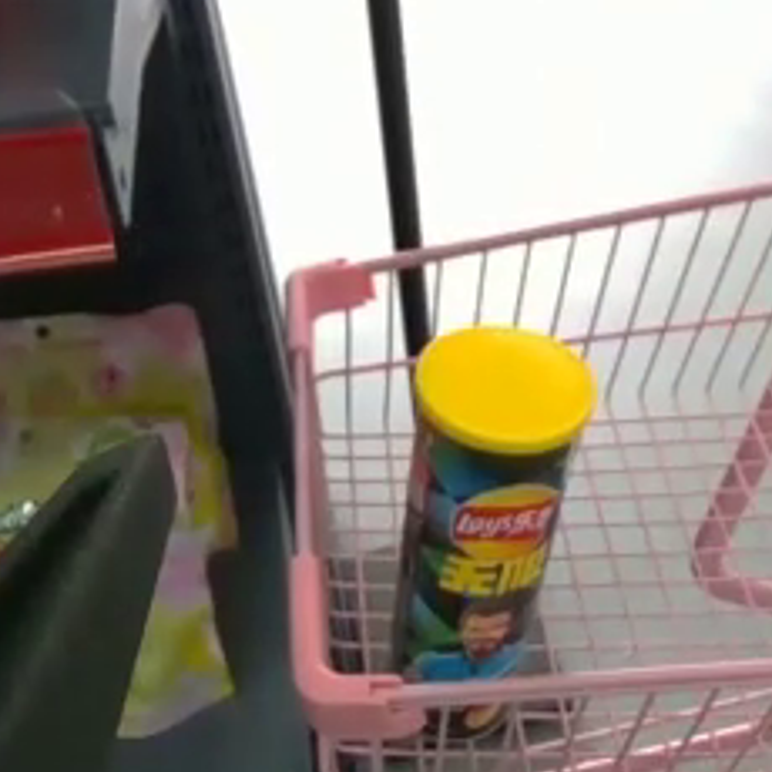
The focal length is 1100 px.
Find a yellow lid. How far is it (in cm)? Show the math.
Pixel: (501, 377)
Opposite edges: (417, 391), (592, 391)
Size in pixels = 592 - 417 = 175 px
Physical size: about 6.5 cm
Depth = focal length * physical size / size in pixels = 1100 * 6.5 / 175 = 40.9 cm
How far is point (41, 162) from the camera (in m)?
0.326
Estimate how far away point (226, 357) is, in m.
0.757
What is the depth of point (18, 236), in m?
0.332
